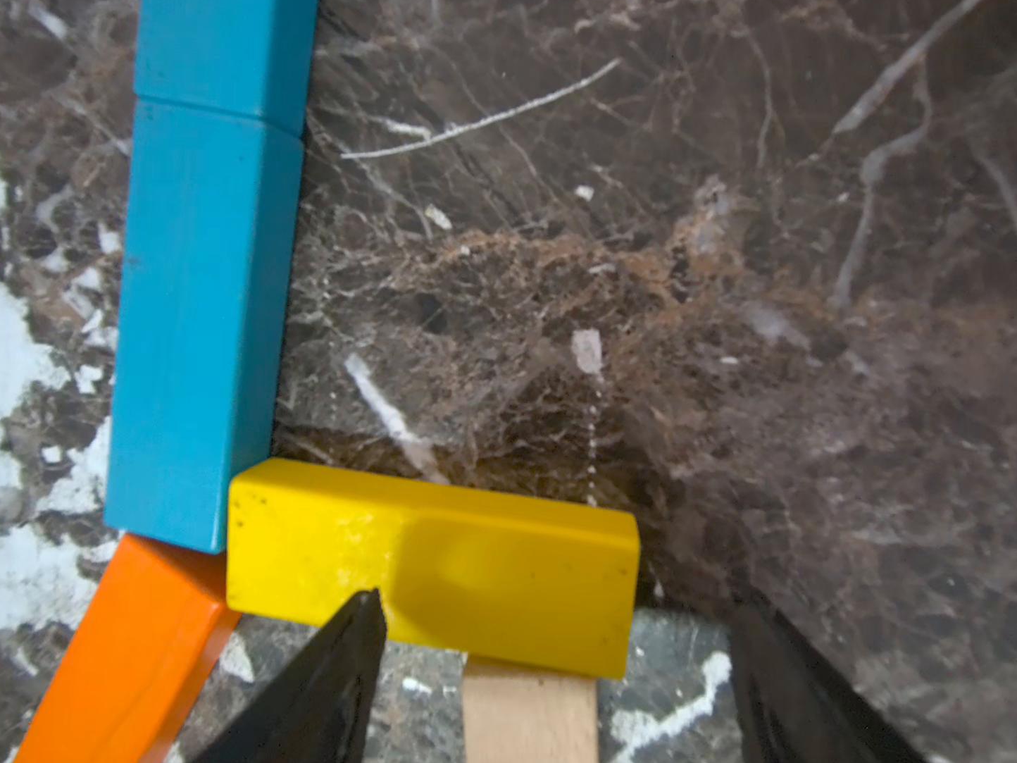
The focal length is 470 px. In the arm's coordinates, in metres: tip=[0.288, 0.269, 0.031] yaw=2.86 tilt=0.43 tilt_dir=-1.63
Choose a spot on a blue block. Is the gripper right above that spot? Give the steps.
Blue block: pixel (217, 166)
Where the gripper would land: (558, 605)
Error right in the picture ≈ -0.071 m
Error up in the picture ≈ 0.085 m
Picture right, in the arm's axes = (cos(yaw), sin(yaw)) = (cos(2.86), sin(2.86)) = (-0.961, 0.278)
Picture up, in the arm's axes = (-sin(yaw), cos(yaw)) = (-0.278, -0.961)
Move = error right × picture right + error up × picture up = -0.071 × (-0.961, 0.278) + 0.085 × (-0.278, -0.961) = (0.045, -0.101) m
Goal = tip + move = (0.288, 0.269) + (0.045, -0.101) = (0.333, 0.168) m
Distance to move = √(0.045² + (-0.101)²) = 0.111 m
Lined up (within 0.02 m)? 0.111 ≥ 0.02, so no
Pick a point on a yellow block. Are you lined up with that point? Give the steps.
Yellow block: pixel (503, 578)
Where the gripper would land: (558, 605)
Error right in the picture ≈ -0.012 m
Error up in the picture ≈ 0.005 m
Picture right, in the arm's axes = (cos(yaw), sin(yaw)) = (cos(2.86), sin(2.86)) = (-0.961, 0.278)
Picture up, in the arm's axes = (-sin(yaw), cos(yaw)) = (-0.278, -0.961)
Move = error right × picture right + error up × picture up = -0.012 × (-0.961, 0.278) + 0.005 × (-0.278, -0.961) = (0.010, -0.008) m
Goal = tip + move = (0.288, 0.269) + (0.010, -0.008) = (0.298, 0.261) m
Distance to move = √(0.010² + (-0.008)²) = 0.013 m
Lined up (within 0.02 m)? 0.013 < 0.02, so yes
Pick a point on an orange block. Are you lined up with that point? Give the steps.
Orange block: pixel (156, 627)
Where the gripper would land: (558, 605)
Error right in the picture ≈ -0.095 m
Error up in the picture ≈ -0.012 m
Picture right, in the arm's axes = (cos(yaw), sin(yaw)) = (cos(2.86), sin(2.86)) = (-0.961, 0.278)
Picture up, in the arm's axes = (-sin(yaw), cos(yaw)) = (-0.278, -0.961)
Move = error right × picture right + error up × picture up = -0.095 × (-0.961, 0.278) + (-0.012) × (-0.278, -0.961) = (0.095, -0.015) m
Goal = tip + move = (0.288, 0.269) + (0.095, -0.015) = (0.383, 0.254) m
Distance to move = √(0.095² + (-0.015)²) = 0.096 m
Lined up (within 0.02 m)? 0.096 ≥ 0.02, so no
